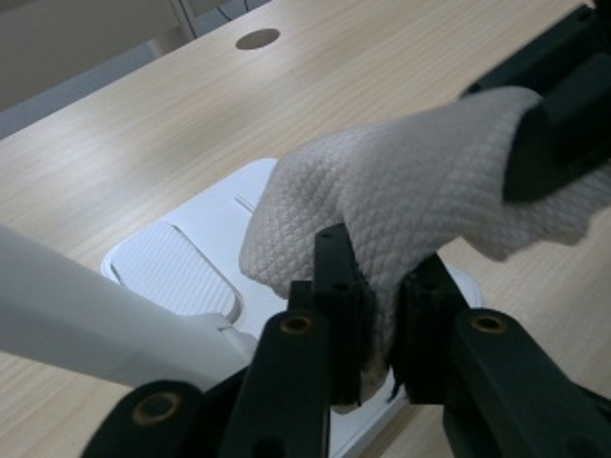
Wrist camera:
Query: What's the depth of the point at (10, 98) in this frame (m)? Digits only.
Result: 1.398
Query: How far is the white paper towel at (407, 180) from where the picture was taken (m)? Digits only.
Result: 0.082
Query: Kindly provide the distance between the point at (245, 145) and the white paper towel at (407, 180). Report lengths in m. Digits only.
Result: 0.244
